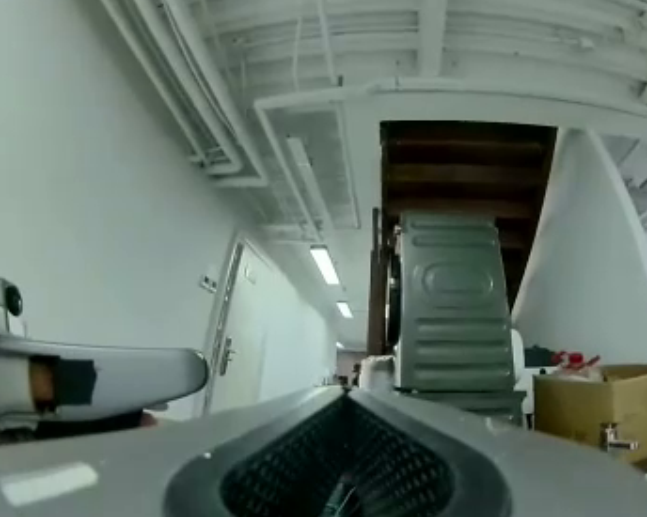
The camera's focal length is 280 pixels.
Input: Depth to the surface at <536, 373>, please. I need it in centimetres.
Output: about 137.9 cm
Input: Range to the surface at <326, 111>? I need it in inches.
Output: about 72.4 in
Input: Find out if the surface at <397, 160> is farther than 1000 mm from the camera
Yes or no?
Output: yes
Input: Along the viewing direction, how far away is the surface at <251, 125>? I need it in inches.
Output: about 78.2 in
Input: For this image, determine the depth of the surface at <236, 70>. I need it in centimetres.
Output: about 160.5 cm
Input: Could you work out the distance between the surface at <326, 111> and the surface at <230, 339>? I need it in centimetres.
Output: about 200.6 cm
